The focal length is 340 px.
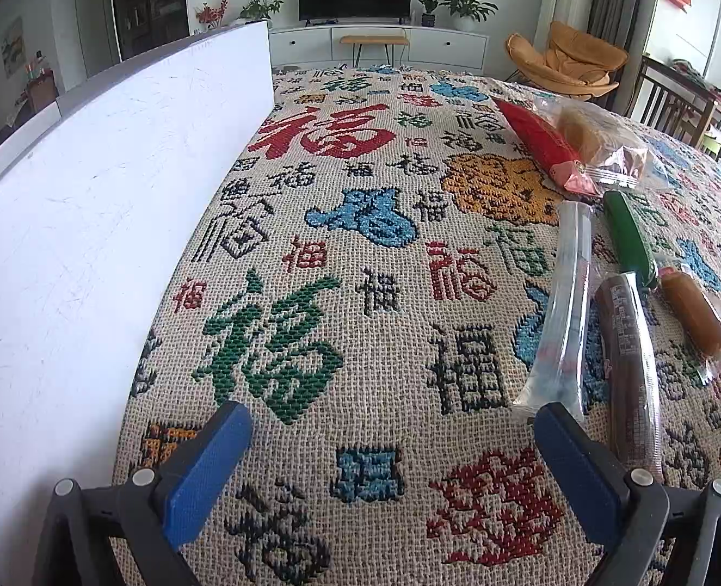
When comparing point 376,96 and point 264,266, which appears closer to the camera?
point 264,266

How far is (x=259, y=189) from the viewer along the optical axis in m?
0.204

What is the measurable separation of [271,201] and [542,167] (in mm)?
205

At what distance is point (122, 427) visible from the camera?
0.107 metres

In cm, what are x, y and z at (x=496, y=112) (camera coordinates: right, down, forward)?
(14.3, -20.0, 30.8)

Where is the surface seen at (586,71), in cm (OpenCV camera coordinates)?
(127.0, -133.4, 130.9)

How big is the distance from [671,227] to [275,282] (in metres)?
0.308

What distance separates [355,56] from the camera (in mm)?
2094

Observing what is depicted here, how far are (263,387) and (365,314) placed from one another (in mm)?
52

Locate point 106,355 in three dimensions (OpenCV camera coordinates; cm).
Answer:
(-10.5, 2.4, 10.7)

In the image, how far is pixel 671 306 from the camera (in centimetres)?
13.7

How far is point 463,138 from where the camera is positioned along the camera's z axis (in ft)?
0.834

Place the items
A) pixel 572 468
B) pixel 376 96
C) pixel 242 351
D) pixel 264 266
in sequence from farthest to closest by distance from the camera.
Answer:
pixel 376 96, pixel 264 266, pixel 242 351, pixel 572 468

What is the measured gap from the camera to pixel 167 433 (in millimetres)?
107

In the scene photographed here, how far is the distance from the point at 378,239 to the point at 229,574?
0.162 m

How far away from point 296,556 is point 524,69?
2.077m

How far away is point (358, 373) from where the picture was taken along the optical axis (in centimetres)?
12.3

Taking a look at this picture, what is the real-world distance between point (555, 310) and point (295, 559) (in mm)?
136

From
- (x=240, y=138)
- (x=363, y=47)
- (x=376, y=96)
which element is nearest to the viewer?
(x=240, y=138)

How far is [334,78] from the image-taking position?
15.21 inches

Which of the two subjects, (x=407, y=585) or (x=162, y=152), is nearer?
(x=407, y=585)

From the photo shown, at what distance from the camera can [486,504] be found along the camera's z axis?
0.294ft
